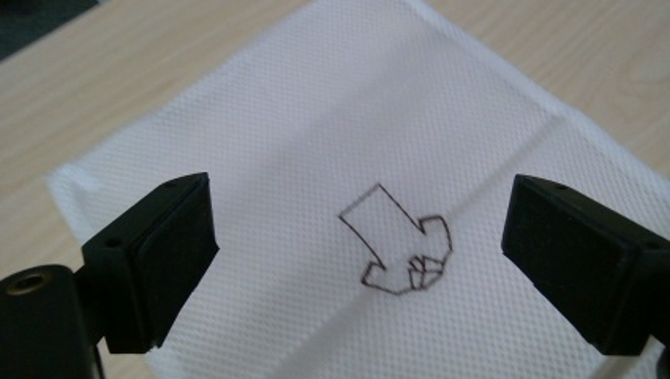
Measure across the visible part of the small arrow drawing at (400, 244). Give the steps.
Physical span ≈ 6.9 cm
Edges: (380, 184), (416, 290)
Apparent span = √((416 - 380)² + (290 - 184)²) = 112 px
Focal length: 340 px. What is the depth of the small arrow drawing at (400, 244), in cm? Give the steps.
Depth = focal length · physical span / apparent span = 340 · 6.9 / 112 = 20.9 cm
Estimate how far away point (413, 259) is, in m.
0.21
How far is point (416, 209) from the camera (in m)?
0.22
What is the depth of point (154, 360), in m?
0.20
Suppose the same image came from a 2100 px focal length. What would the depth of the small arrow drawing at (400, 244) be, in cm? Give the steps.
Depth = focal length · physical span / apparent span = 2100 · 6.9 / 112 = 129.4 cm
